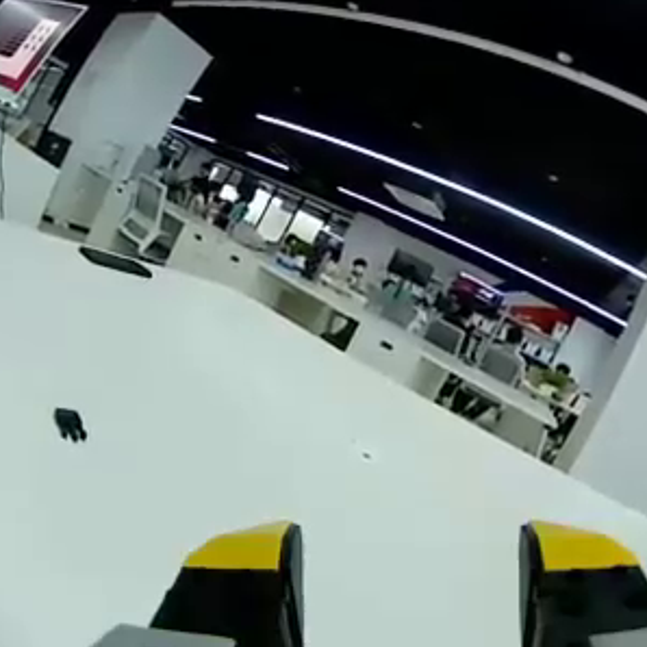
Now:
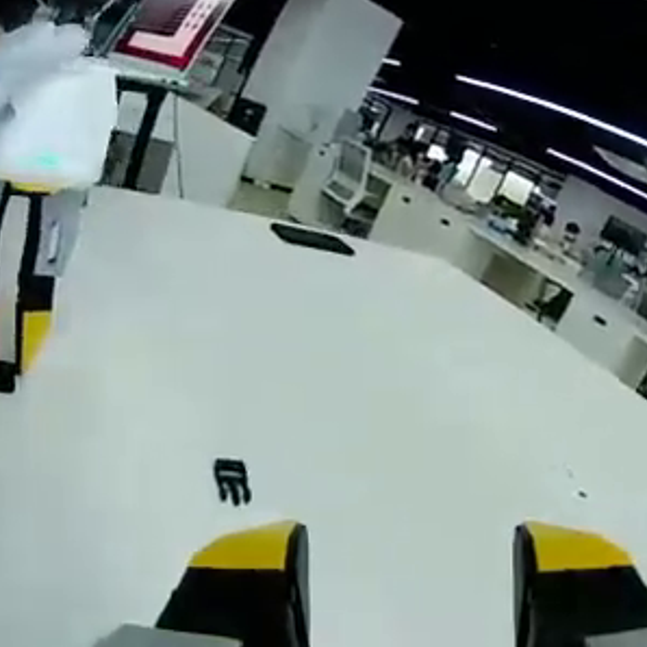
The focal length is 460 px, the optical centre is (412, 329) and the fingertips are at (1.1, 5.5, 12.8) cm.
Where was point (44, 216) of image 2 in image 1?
out of view
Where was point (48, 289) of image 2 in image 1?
out of view
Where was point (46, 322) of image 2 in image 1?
out of view
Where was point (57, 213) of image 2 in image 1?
out of view
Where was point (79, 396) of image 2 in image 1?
out of view
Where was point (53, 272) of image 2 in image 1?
out of view
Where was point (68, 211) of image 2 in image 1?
out of view
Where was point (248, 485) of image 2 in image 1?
[83, 428]
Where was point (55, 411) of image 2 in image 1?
out of view
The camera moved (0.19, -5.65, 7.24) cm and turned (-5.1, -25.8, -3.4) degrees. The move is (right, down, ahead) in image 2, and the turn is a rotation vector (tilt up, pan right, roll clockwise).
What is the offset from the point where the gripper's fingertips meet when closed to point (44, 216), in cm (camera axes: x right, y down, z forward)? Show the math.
Same point in image 1: out of view, so can't triangulate
Depth ≈ 18.4 cm
Right of the camera ≈ -19.9 cm
Down from the camera ≈ -6.1 cm
Offset = (right, down, depth) - fingertips = (-19.9, -6.1, 18.4) - (1.1, 5.5, 12.8) = (-21.0, -11.6, 5.6) cm
Between the fingers? no
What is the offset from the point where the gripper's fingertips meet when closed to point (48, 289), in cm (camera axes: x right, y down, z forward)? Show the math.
Same point in image 1: out of view, so can't triangulate
Depth ≈ 20.3 cm
Right of the camera ≈ -20.9 cm
Down from the camera ≈ -2.3 cm
Offset = (right, down, depth) - fingertips = (-20.9, -2.3, 20.3) - (1.1, 5.5, 12.8) = (-22.0, -7.8, 7.5) cm
Between the fingers? no
